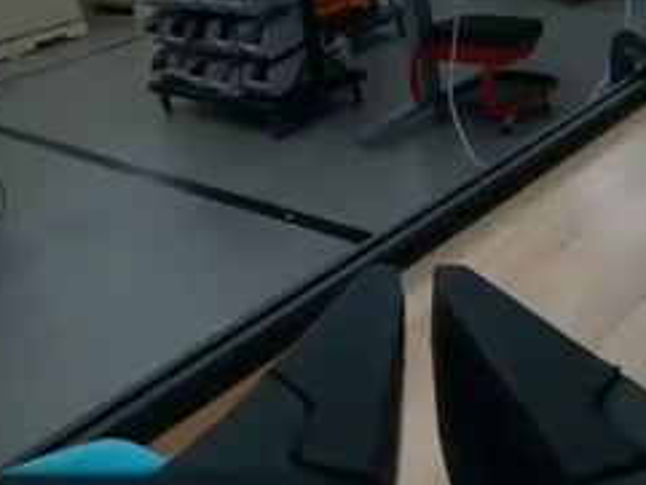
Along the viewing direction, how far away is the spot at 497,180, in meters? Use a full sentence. The range from the camera to the spot at 497,180 is 0.56 meters.
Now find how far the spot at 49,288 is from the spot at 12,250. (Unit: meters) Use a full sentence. A straight line from the spot at 12,250 to the spot at 49,288 would be 0.38 meters long.
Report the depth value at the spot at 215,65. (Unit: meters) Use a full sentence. Seen from the camera, the spot at 215,65 lies at a depth of 3.52 meters.
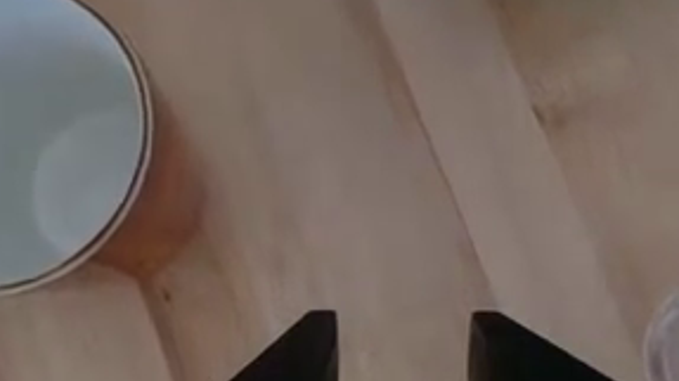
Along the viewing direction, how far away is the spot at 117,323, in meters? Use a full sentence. The range from the camera to the spot at 117,323 is 0.32 meters.
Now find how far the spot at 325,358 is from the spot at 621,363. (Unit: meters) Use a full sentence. A straight line from the spot at 621,363 to the spot at 325,358 would be 0.26 meters long.
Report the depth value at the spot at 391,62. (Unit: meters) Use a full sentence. Seen from the camera, the spot at 391,62 lies at a depth of 0.34 meters.
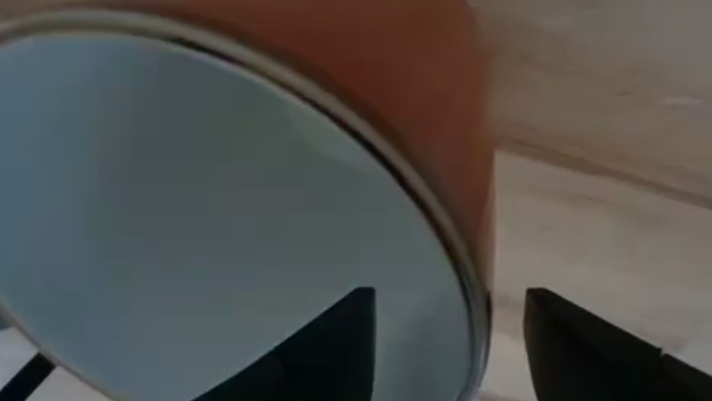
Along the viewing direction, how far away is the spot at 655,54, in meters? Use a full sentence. The range from the camera to the spot at 655,54 is 0.15 meters.
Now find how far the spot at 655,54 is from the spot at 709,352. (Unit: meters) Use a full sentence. A straight line from the spot at 709,352 to the spot at 655,54 would be 0.14 meters long.
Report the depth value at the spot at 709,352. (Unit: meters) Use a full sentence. Seen from the camera, the spot at 709,352 lies at a depth of 0.20 meters.
